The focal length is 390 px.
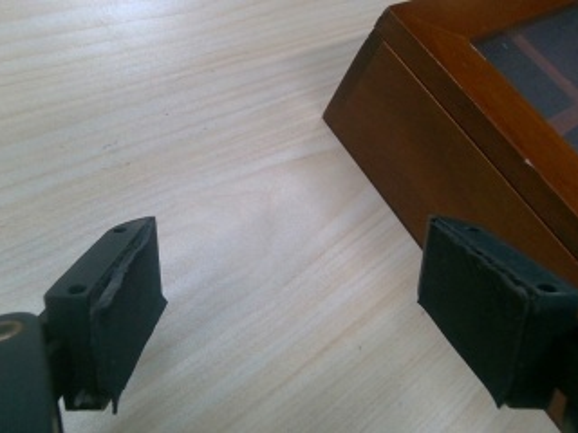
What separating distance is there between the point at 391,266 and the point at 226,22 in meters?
0.147

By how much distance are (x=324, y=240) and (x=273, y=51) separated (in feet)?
0.347

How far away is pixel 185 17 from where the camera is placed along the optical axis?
0.633ft

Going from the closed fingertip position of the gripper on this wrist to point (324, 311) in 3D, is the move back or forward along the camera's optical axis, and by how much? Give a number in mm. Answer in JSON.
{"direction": "forward", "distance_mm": 36}

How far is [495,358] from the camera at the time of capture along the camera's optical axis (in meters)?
0.076

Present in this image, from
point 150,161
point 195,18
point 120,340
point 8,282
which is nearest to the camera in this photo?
point 120,340

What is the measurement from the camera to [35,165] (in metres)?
0.137

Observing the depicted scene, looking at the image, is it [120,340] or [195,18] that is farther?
[195,18]

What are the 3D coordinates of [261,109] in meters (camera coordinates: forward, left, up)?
(0.182, 0.013, 0.050)

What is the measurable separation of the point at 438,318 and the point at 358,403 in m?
0.062

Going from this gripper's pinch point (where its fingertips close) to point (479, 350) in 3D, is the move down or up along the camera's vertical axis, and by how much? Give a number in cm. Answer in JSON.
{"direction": "down", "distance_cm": 2.0}

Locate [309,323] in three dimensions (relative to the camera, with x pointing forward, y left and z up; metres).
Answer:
(0.145, -0.007, -0.040)

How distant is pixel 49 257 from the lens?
4.94 inches

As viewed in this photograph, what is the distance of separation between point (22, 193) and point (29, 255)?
0.024 m

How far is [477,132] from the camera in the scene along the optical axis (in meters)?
0.138

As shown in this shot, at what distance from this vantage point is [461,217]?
0.510 ft

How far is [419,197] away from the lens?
0.166m

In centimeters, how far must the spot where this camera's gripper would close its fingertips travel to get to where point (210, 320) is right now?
4.6

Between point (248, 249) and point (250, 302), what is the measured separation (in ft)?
0.067

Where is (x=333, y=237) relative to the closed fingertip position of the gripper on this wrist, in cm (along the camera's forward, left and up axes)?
(5.2, -1.8, -0.2)

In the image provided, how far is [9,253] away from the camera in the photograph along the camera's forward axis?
12.2 centimetres

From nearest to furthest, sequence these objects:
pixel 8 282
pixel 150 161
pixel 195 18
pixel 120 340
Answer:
pixel 120 340
pixel 8 282
pixel 150 161
pixel 195 18

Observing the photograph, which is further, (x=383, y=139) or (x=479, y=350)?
(x=383, y=139)

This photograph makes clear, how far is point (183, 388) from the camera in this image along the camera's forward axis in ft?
0.401

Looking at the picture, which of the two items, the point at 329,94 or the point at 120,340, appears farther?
the point at 329,94

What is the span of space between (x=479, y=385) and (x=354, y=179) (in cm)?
9.6

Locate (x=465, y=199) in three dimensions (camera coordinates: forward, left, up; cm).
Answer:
(15.1, -6.5, 0.6)
